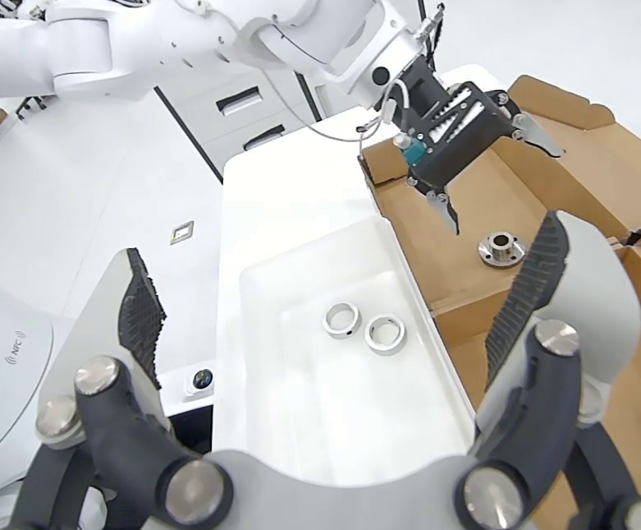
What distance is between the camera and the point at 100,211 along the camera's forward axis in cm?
240.9

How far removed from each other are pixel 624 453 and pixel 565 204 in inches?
11.08

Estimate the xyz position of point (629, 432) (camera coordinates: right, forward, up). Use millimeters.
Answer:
(274, 338, -152)

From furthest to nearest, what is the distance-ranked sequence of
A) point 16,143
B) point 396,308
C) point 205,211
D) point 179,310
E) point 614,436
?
point 16,143, point 205,211, point 179,310, point 396,308, point 614,436

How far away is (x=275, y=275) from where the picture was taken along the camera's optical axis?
0.518 m

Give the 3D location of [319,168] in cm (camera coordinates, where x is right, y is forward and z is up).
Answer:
(-1.0, 74.6, 18.3)

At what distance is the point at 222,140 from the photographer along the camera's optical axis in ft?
3.797

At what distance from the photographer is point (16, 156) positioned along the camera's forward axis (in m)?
3.640

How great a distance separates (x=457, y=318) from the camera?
1.351 feet

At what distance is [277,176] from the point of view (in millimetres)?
791

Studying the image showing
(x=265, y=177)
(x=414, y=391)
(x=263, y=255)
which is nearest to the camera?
(x=414, y=391)

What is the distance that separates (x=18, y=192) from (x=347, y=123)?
3.275 metres

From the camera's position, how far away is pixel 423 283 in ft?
1.663

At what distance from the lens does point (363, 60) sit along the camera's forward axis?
0.308 metres

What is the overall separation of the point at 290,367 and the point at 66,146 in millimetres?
3685

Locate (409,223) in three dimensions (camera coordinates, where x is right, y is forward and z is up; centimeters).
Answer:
(12.5, 57.5, 6.0)

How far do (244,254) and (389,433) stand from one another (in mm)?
382

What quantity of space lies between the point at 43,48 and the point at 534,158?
57.5 cm

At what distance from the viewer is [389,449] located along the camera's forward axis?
0.411 metres

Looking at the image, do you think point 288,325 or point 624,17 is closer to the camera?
point 288,325

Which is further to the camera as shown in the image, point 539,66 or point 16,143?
point 16,143

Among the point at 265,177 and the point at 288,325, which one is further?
the point at 265,177

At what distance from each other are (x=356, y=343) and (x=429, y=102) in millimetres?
298
